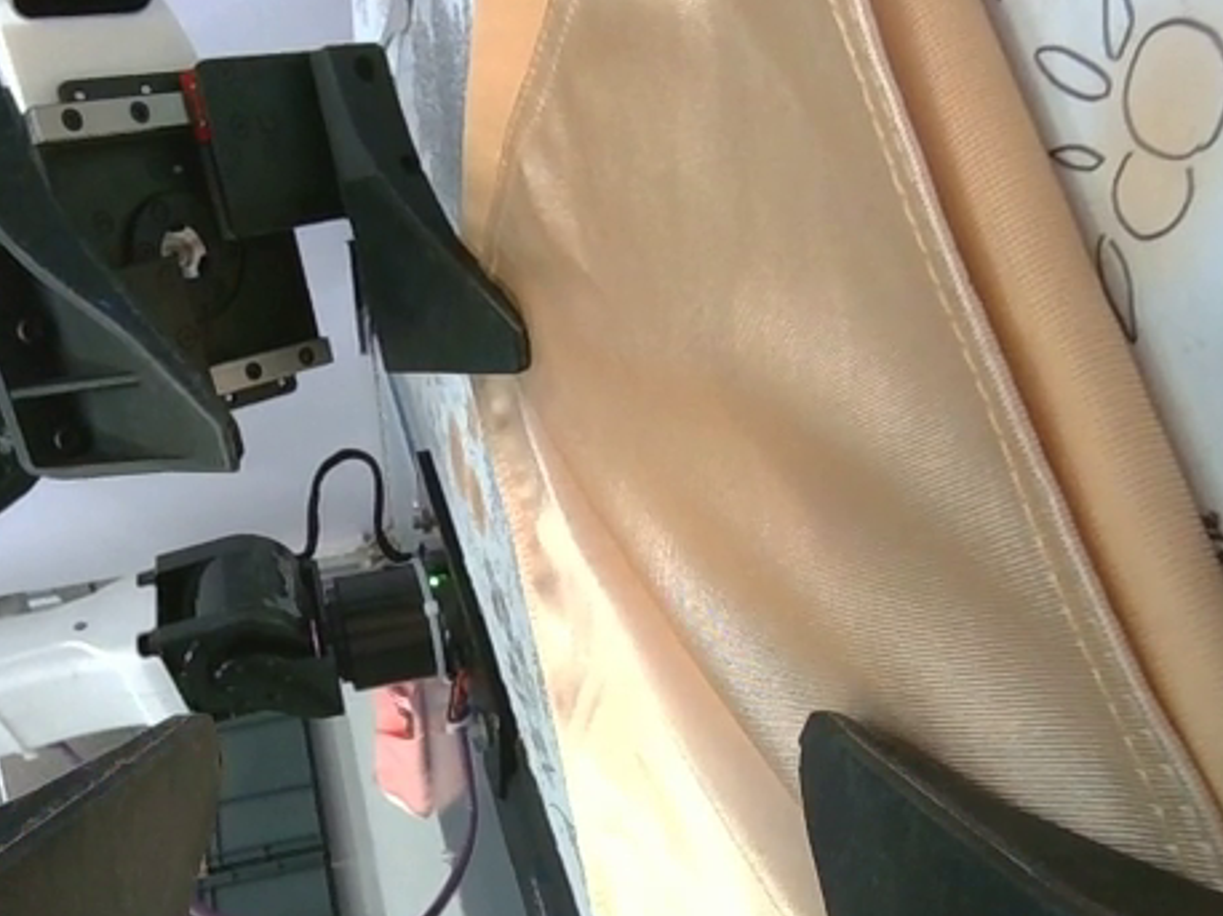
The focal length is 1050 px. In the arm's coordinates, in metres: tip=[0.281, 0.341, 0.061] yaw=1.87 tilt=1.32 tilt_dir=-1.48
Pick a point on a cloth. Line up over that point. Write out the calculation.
Cloth: at (810, 474)
Going straight down, the gripper lands at: (801, 679)
Offset right in the picture ≈ -0.008 m
Offset up in the picture ≈ 0.033 m
Picture right, in the arm's axes = (cos(yaw), sin(yaw)) = (cos(1.87), sin(1.87)) = (-0.295, 0.956)
Picture up, in the arm's axes = (-sin(yaw), cos(yaw)) = (-0.956, -0.295)
Move = offset right · picture right + offset up · picture up = -0.008 · (-0.295, 0.956) + 0.033 · (-0.956, -0.295) = (-0.029, -0.017) m
New position = tip + move = (0.281, 0.341) + (-0.029, -0.017) = (0.252, 0.324) m
Length of the move = √((-0.029)² + (-0.017)²) = 0.034 m
Lined up already (within 0.02 m)? 0.034 ≥ 0.02, so no
